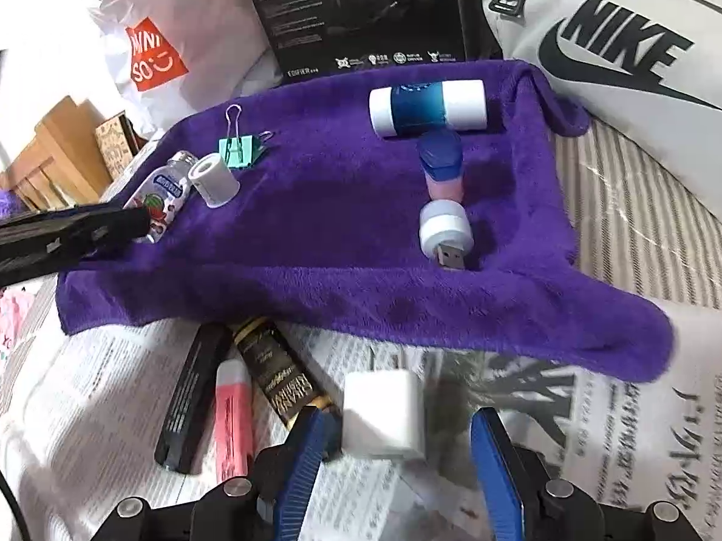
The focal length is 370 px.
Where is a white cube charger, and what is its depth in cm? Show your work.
Location: (383, 415)
Endpoints: (342, 415), (424, 415)
Apparent size = 424 - 342 = 82 px
Actual size ≈ 2.6 cm
Depth = focal length × actual size / apparent size = 370 × 2.6 / 82 = 11.7 cm
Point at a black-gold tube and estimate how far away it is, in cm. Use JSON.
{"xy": [278, 378], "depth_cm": 15.2}
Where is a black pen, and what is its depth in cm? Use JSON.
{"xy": [189, 399], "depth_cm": 15.5}
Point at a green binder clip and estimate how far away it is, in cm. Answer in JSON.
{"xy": [241, 145], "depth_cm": 25.0}
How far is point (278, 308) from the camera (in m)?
0.161
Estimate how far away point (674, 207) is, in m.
0.168
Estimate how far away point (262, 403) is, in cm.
15.7
